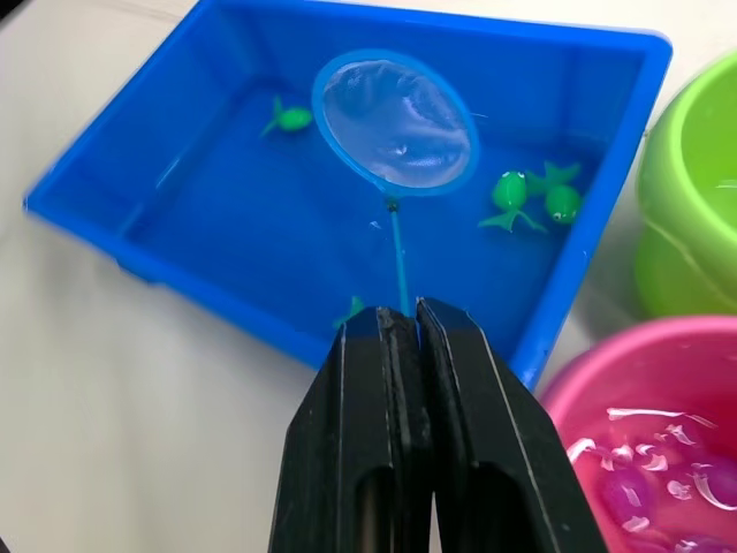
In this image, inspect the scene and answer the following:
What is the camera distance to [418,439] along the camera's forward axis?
60mm

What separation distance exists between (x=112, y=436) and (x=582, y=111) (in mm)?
309

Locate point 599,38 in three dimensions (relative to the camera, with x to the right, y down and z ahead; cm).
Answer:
(10.2, -10.4, 19.7)

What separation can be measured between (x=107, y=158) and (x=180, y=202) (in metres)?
0.051

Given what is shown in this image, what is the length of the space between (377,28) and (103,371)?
0.261 meters

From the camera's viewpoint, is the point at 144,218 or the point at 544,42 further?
the point at 144,218

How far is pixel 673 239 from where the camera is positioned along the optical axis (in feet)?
0.512

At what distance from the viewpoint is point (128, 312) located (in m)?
0.288

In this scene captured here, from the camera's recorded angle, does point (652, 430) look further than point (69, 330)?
No

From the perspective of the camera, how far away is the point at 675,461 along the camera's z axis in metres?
0.172

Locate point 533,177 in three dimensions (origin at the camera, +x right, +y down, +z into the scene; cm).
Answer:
(8.6, -5.0, 23.5)

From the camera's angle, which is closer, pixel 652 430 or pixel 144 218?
pixel 652 430

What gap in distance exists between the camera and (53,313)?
305 mm

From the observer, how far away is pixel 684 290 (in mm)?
170

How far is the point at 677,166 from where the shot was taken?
0.151m

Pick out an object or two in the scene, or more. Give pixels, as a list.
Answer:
- small blue-rimmed net (395,121)

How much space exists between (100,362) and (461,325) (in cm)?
28.0

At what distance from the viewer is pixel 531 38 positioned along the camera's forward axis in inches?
8.28
